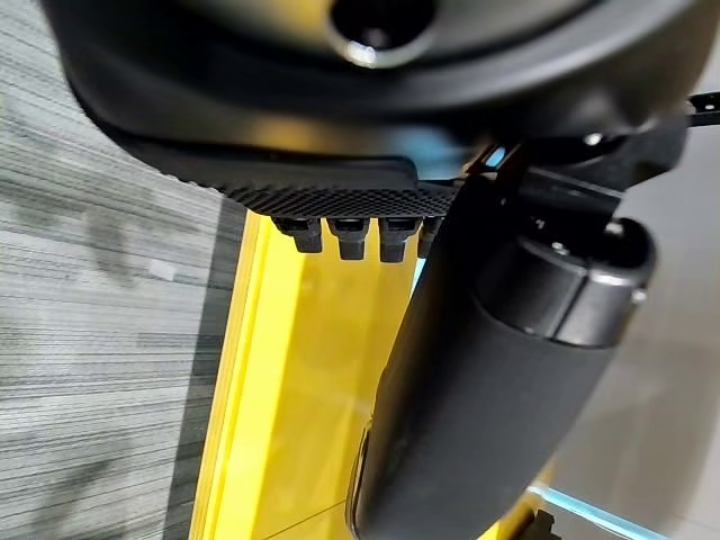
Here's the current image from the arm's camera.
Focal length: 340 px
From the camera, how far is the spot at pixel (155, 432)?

64.1 cm

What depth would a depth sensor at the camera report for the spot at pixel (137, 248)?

58.2 cm

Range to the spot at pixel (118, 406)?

58.8 cm

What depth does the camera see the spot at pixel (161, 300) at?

61.9 cm

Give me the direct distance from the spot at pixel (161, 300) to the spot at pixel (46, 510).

36.7 cm

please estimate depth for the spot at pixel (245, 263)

55.1 cm

